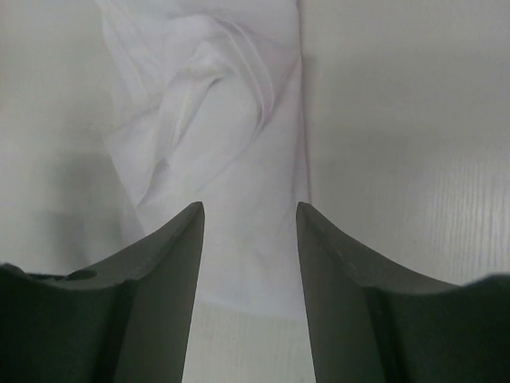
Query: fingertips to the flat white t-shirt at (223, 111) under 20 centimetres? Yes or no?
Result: yes
